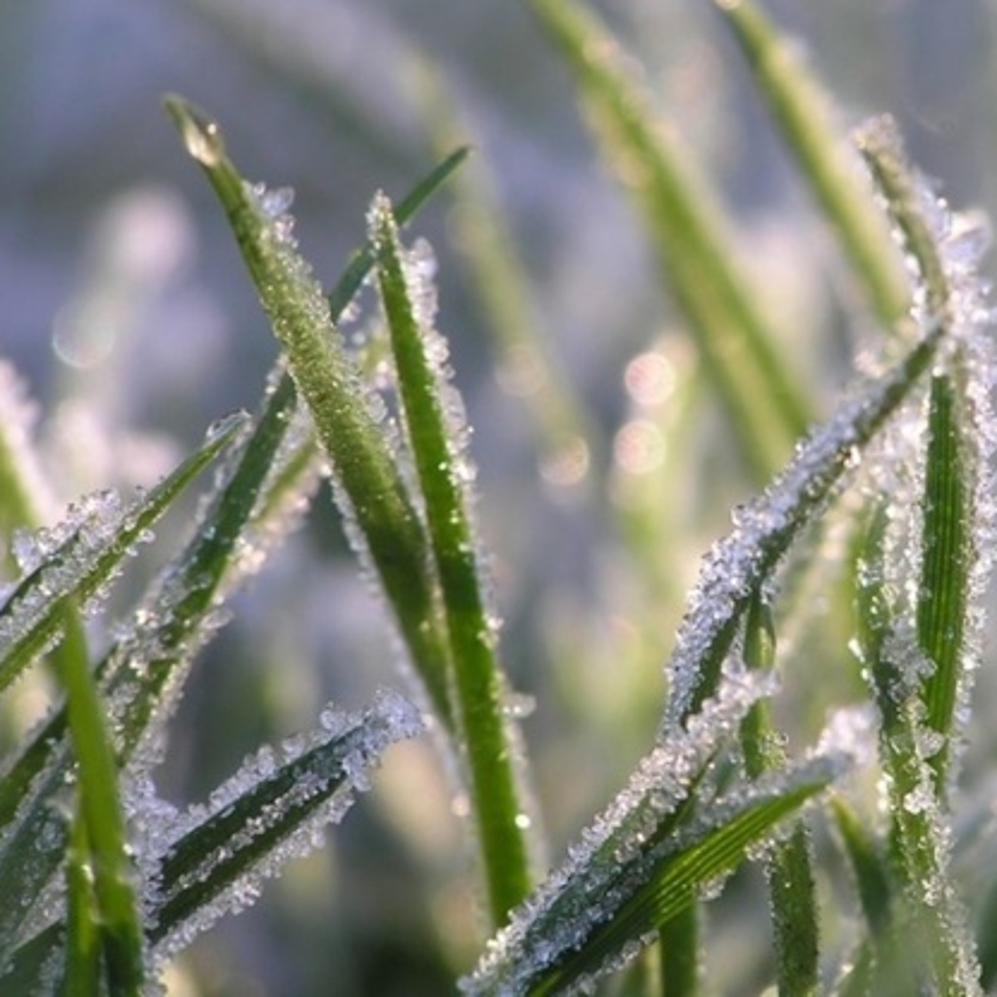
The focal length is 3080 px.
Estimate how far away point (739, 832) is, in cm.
12.7
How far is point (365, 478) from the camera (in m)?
0.14
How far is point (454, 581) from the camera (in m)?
0.14
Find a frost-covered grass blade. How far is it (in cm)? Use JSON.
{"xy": [456, 562], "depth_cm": 13.6}
